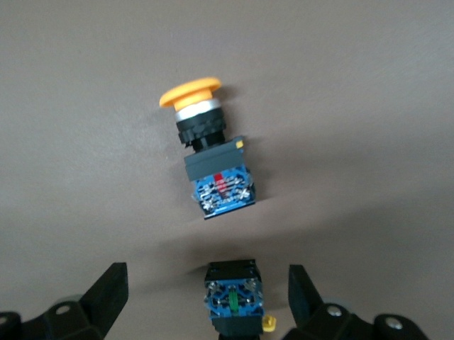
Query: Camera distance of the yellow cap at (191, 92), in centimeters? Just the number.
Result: 15.6
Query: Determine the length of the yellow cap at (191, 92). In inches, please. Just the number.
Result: 1.5
